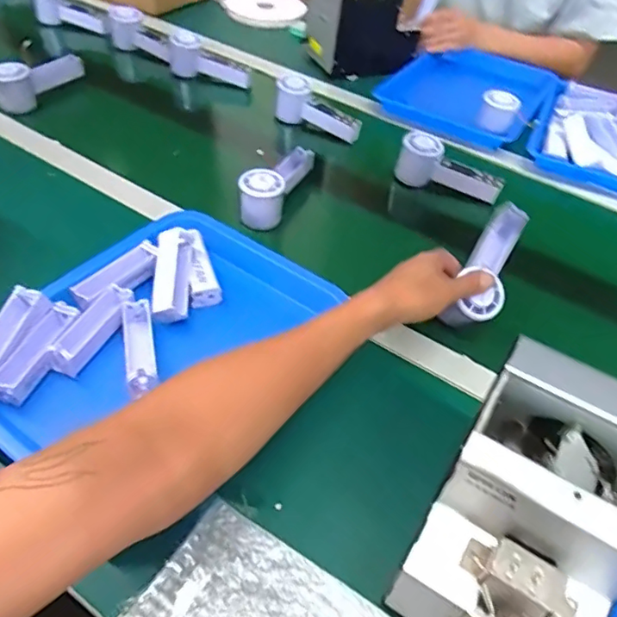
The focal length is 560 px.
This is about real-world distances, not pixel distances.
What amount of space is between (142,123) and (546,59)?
35.80 inches

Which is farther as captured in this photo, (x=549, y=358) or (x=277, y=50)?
(x=277, y=50)

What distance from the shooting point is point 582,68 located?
4.284 feet

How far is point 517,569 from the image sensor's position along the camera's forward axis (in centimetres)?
34.5

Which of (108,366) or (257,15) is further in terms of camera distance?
(257,15)

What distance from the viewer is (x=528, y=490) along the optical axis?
1.123ft

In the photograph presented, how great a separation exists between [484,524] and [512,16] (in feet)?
4.030

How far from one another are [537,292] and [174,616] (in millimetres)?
577

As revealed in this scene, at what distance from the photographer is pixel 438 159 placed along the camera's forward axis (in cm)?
81.9

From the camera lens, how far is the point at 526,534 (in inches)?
14.89

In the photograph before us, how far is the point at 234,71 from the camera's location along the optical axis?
103.0 centimetres

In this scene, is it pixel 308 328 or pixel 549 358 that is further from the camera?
pixel 308 328

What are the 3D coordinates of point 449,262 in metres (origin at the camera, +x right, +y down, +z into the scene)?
(0.152, -0.050, 0.604)

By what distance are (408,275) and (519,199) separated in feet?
1.229

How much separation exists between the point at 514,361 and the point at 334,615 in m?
0.228

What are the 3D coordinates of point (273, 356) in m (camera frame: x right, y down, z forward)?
(-0.026, 0.036, 0.416)

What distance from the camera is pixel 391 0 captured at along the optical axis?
1038 mm

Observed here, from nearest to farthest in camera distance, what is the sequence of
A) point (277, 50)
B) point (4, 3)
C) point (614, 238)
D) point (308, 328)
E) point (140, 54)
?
1. point (308, 328)
2. point (614, 238)
3. point (140, 54)
4. point (277, 50)
5. point (4, 3)

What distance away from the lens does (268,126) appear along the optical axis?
3.569 feet

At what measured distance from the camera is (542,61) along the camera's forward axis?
1280mm

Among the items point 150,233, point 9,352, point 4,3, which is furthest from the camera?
point 4,3

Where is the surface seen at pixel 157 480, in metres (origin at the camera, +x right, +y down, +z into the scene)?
(-0.089, 0.101, 0.330)

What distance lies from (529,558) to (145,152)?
104.7 centimetres
